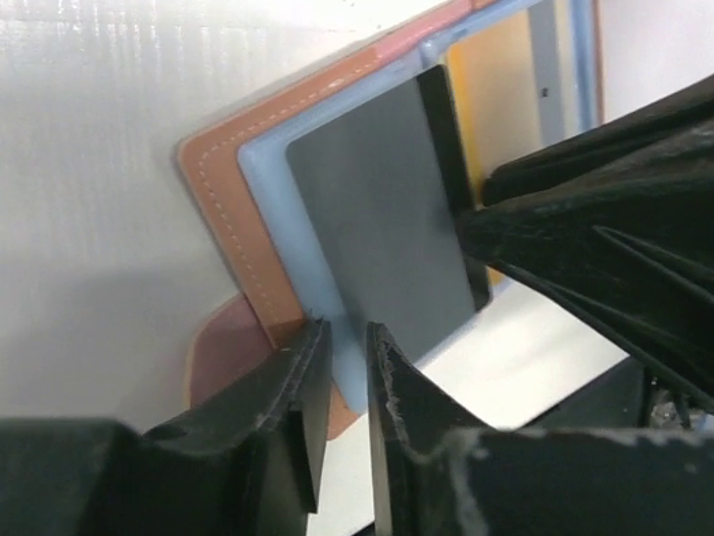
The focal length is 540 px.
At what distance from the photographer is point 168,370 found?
13.1 cm

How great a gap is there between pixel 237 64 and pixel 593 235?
9.6 cm

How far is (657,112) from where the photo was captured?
0.144 metres

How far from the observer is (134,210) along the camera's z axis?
0.116 meters

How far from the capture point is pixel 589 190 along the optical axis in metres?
0.130

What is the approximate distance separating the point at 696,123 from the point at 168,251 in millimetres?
138

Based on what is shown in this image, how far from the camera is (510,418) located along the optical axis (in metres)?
0.245

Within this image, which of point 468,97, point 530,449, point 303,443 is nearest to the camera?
point 530,449

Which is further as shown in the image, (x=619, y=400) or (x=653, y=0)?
(x=619, y=400)

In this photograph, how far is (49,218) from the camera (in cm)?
10.6

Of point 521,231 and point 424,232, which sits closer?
point 521,231

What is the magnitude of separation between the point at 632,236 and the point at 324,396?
8.8 centimetres

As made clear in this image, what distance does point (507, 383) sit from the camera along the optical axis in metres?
0.234

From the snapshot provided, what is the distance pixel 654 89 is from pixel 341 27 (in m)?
0.180

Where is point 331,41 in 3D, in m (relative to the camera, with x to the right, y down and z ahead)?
(-0.006, -0.057, 0.135)

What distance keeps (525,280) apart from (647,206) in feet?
0.127

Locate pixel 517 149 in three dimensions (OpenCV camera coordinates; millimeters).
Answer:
(55, -41, 184)

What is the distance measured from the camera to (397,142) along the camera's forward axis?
151mm

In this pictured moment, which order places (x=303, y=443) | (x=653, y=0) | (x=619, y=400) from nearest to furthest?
(x=303, y=443), (x=653, y=0), (x=619, y=400)

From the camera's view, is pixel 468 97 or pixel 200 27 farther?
pixel 468 97

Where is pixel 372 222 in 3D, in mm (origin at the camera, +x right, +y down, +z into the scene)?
(5, -13, 154)

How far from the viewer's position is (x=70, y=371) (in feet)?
0.382

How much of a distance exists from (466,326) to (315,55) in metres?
0.111
